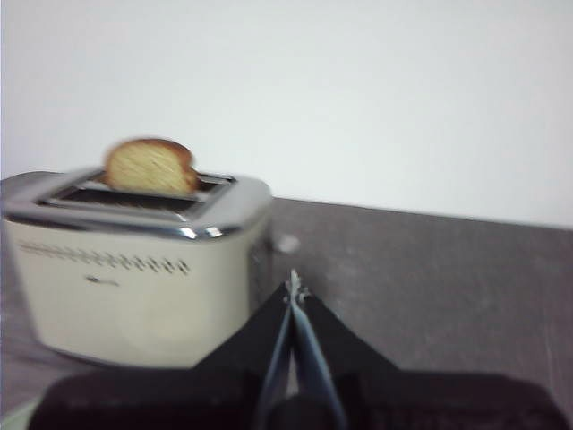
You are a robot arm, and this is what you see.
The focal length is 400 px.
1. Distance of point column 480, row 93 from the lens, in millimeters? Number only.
668
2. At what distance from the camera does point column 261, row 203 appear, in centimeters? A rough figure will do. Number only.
39
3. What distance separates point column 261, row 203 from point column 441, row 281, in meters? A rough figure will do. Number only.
0.32
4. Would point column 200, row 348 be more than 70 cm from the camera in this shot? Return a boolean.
false
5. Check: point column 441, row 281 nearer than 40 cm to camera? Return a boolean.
false
